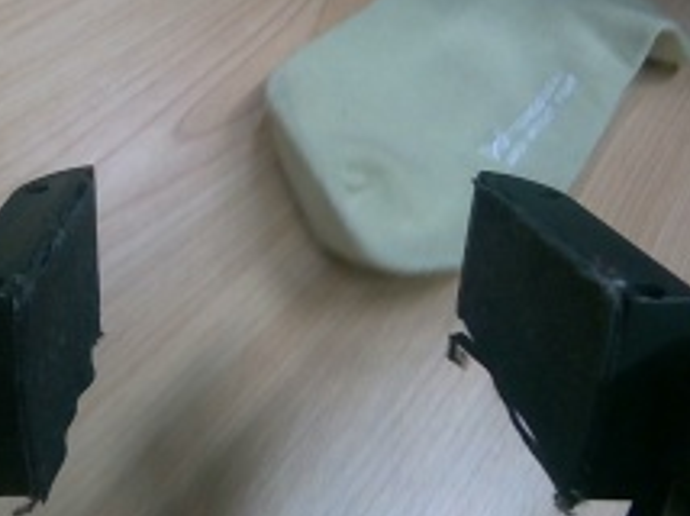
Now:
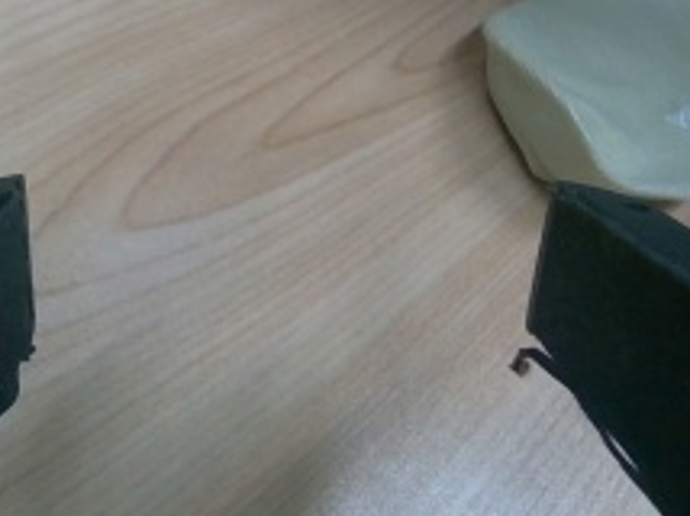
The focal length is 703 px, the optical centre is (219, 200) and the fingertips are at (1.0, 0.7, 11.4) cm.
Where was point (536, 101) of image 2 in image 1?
[304, 173]
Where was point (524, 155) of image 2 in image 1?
[310, 224]
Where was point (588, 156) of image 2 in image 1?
[350, 238]
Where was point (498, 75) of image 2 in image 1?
[278, 139]
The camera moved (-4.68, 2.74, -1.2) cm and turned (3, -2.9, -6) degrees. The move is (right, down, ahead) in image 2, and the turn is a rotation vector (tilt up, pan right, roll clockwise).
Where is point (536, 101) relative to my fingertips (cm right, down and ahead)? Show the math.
Same point in image 1: (304, 173)
Lens distortion: small
Without the rotation = (304, 173) rotated by (-3, 2.9, 6) degrees = (341, 221)
Shift in x = 341 − 536 = -195 px
Pixels from centre = 341 − 219 = 122 px
Depth = (focal length × move right − pixels from centre × move ahead) ÷ shift = (703 × (-4.68) − 122 × (-1.2)) ÷ (-195) = (-3290.04 − (-146.4)) ÷ (-195) = -3143.64 ÷ (-195) = 16.1 cm
Right of the camera = (x − centre x) × depth ÷ focal length = (536 − 219) × 16.1 ÷ 703 = 7.3 cm
Down from the camera = (y − centre y) × depth ÷ focal length = (101 − 200) × 16.1 ÷ 703 = -2.3 cm
From the fingertips = (right, down, depth) − fingertips = (7.3, -2.3, 16.1) − (1.0, 0.7, 11.4) = (6.3, -3.0, 4.7) cm
Between the fingers? no
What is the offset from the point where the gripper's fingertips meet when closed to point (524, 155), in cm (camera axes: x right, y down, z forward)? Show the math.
Same point in image 1: (310, 224)
Lens distortion: small
Without the rotation = (310, 224) rotated by (-3, 2.9, 6) degrees = (342, 273)
Shift in x = 342 − 524 = -182 px
Pixels from centre = 342 − 219 = 123 px
Depth = (focal length × move right − pixels from centre × move ahead) ÷ shift = (703 × (-4.68) − 123 × (-1.2)) ÷ (-182) = (-3290.04 − (-147.6)) ÷ (-182) = -3142.44 ÷ (-182) = 17.3 cm
Right of the camera = (x − centre x) × depth ÷ focal length = (524 − 219) × 17.3 ÷ 703 = 7.5 cm
Down from the camera = (y − centre y) × depth ÷ focal length = (155 − 200) × 17.3 ÷ 703 = -1.1 cm
From the fingertips = (right, down, depth) − fingertips = (7.5, -1.1, 17.3) − (1.0, 0.7, 11.4) = (6.5, -1.8, 5.9) cm
Between the fingers? no
